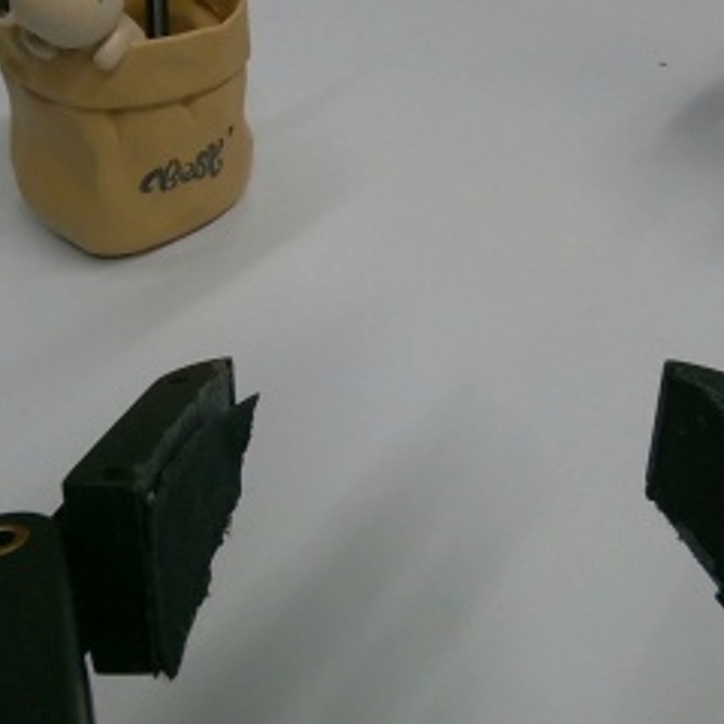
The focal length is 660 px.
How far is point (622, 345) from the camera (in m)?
0.257
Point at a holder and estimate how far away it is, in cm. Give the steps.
Position in the image: (128, 134)
Edges: (11, 137), (246, 122)
Span in pixels = sqrt((246 - 11)^2 + (137 - 122)^2) = 235 px
Actual span ≈ 7.7 cm
Depth = focal length * actual span / span in pixels = 660 * 7.7 / 235 = 21.6 cm
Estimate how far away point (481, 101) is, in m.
0.341
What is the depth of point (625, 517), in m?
0.213
